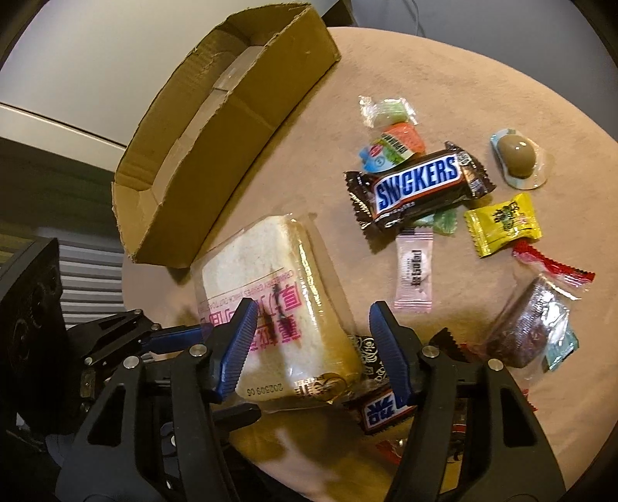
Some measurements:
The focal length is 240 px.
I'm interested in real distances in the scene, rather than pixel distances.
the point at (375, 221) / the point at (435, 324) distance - 67 mm
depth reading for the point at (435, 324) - 112 mm
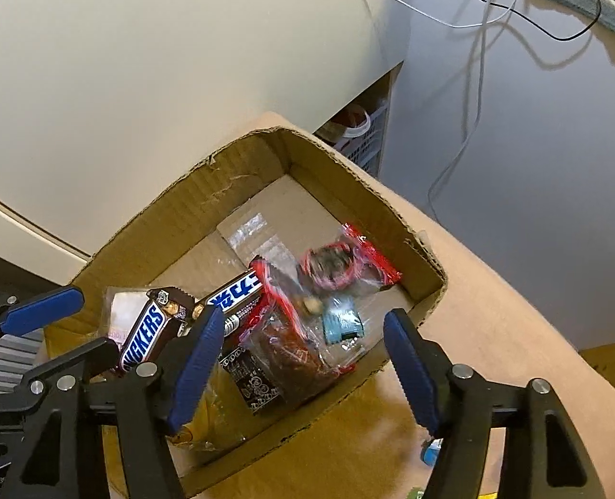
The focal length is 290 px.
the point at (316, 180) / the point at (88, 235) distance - 223 mm
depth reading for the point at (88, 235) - 229 mm
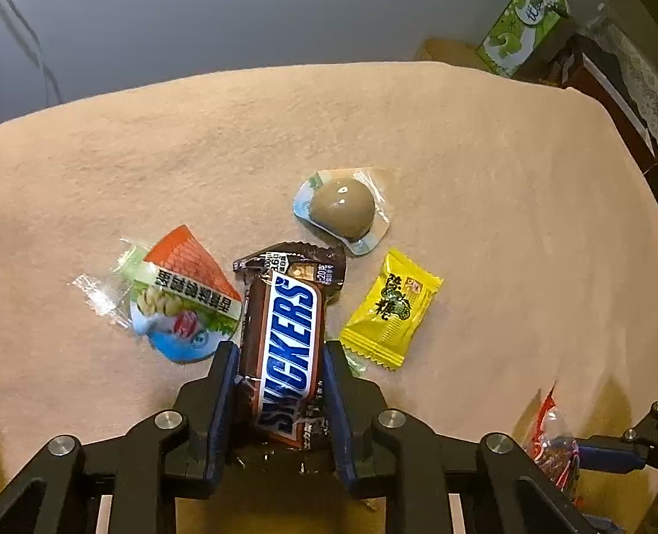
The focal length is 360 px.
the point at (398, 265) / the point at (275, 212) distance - 55 mm
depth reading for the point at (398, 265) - 148 mm
